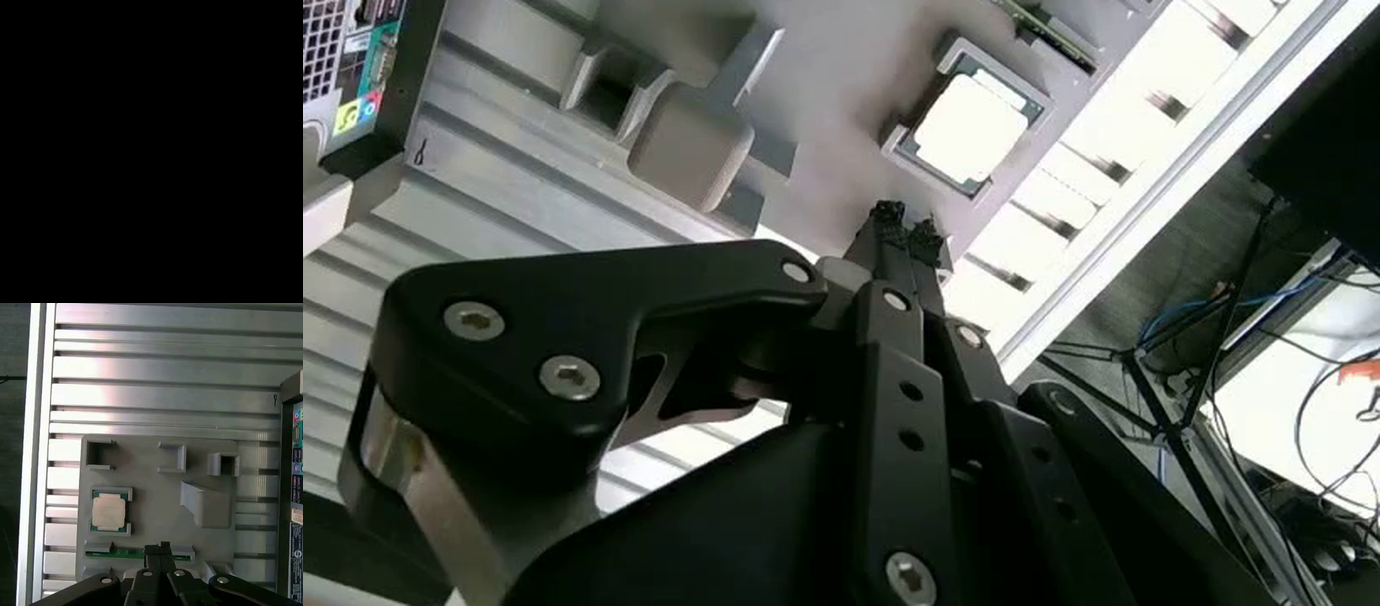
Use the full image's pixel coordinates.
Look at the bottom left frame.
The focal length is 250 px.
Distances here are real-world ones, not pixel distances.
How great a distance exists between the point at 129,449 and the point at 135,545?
13.2 centimetres

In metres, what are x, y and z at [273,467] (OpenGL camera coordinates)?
(0.174, -0.019, -0.360)

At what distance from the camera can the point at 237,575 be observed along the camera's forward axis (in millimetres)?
353

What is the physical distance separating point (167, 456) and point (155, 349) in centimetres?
15.4

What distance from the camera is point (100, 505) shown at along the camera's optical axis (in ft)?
1.078

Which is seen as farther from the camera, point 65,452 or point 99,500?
point 65,452

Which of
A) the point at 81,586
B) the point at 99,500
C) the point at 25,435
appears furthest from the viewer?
the point at 25,435

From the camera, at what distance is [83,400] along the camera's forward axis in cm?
35.6

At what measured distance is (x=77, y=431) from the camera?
1.163 feet

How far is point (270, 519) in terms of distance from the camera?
35.8 cm

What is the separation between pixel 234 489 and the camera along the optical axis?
35.1 centimetres

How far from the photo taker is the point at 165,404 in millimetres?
359

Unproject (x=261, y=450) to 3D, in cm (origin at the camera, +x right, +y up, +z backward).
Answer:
(15.7, 0.5, -36.1)

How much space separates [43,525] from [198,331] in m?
0.356

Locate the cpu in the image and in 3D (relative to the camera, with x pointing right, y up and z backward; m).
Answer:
(110, 512), at (-0.055, -0.076, -0.328)

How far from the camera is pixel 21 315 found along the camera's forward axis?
1234mm

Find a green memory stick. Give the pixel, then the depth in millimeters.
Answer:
(132,553), 325 millimeters

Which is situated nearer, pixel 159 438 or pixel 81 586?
pixel 81 586

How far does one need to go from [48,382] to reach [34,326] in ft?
0.277
